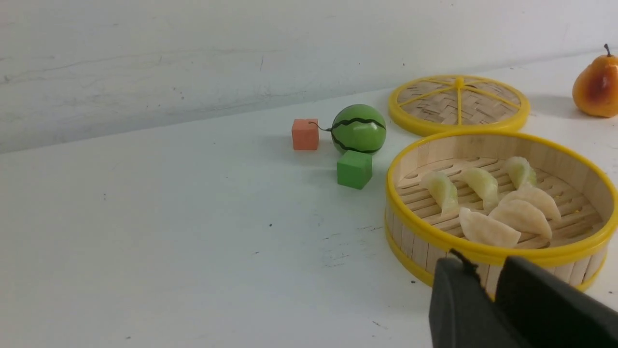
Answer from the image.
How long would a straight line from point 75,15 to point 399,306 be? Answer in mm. 620
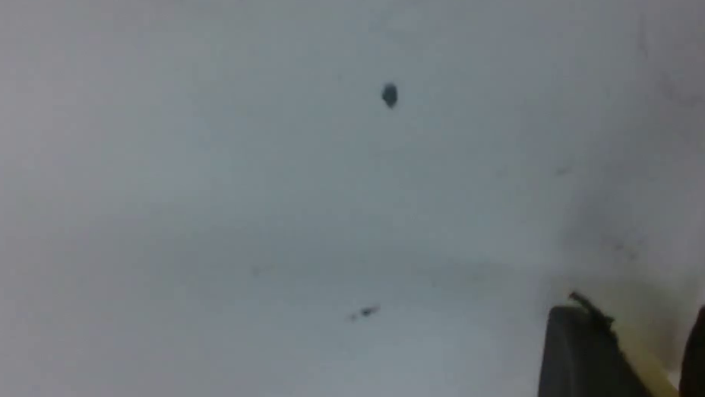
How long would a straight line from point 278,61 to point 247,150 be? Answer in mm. 20
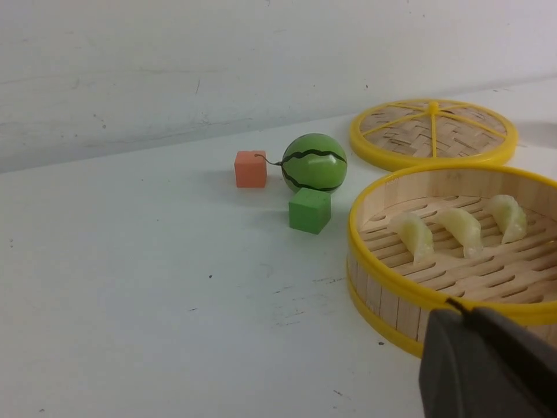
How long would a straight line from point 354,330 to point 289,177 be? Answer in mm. 214
